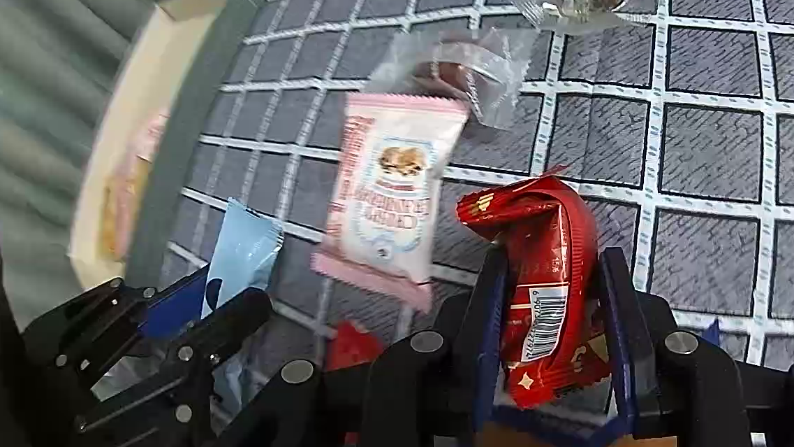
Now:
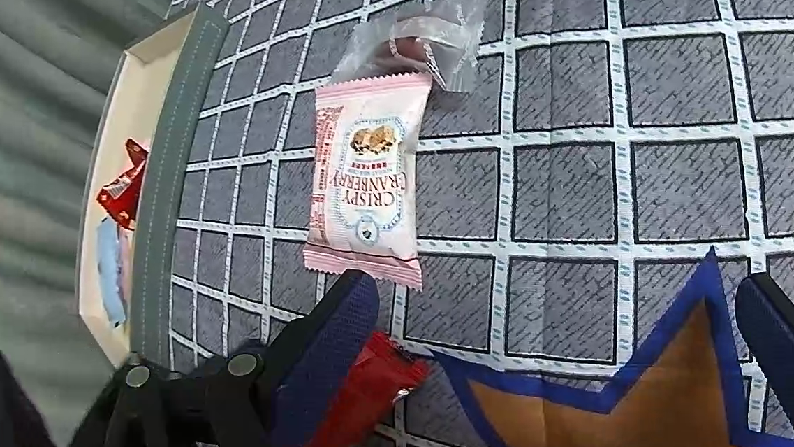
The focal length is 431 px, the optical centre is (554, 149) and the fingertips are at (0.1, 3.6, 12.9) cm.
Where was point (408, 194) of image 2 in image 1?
[429, 219]
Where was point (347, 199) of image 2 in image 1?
[367, 215]
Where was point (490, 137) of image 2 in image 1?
[519, 177]
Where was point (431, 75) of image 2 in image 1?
[469, 106]
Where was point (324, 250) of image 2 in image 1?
[335, 258]
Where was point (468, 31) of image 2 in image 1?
[512, 67]
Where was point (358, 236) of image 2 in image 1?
[374, 252]
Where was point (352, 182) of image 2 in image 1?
[375, 199]
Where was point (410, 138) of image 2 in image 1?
[440, 164]
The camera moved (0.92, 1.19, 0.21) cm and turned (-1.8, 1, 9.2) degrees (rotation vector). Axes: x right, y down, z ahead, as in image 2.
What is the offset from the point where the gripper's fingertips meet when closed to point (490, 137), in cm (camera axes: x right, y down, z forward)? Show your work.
Match in image 1: (519, 177)
Lens distortion: small
Corrected for the turn = (519, 177) rotated by (1.8, -1, -9.2) degrees = (515, 169)
Shift in y = 169 - 137 = 32 px
Pixels from centre = 169 - 149 = 20 px
Depth = (focal length * move down - pixels from centre * move ahead) / shift = (431 * 1.19 - 20 * 0.21) / 32 = (512.89 - 4.2) / 32 = 508.69 / 32 = 15.9 cm
Right of the camera = (x - centre x) * depth / focal length = (490 - 554) * 15.9 / 431 = -2.4 cm
Down from the camera = (y - centre y) * depth / focal length = (137 - 149) * 15.9 / 431 = -0.4 cm
Offset = (right, down, depth) - fingertips = (-2.4, -0.4, 15.9) - (0.1, 3.6, 12.9) = (-2.5, -4.0, 3.0) cm
Between the fingers? no
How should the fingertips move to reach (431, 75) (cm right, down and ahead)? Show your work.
Match in image 1: (469, 106)
Lens distortion: small
Corrected for the turn = (469, 106) rotated by (1.8, -1, -9.2) degrees = (454, 107)
Shift in y = 107 - 75 = 32 px
Pixels from centre = 107 - 149 = -42 px
Depth = (focal length * move down - pixels from centre * move ahead) / shift = (431 * 1.19 - (-42) * 0.21) / 32 = (512.89 - (-8.82)) / 32 = 521.71 / 32 = 16.3 cm
Right of the camera ~ -4.8 cm
Down from the camera ~ -2.9 cm
Offset = (right, down, depth) - fingertips = (-4.8, -2.9, 16.3) - (0.1, 3.6, 12.9) = (-4.9, -6.5, 3.4) cm
Between the fingers? no
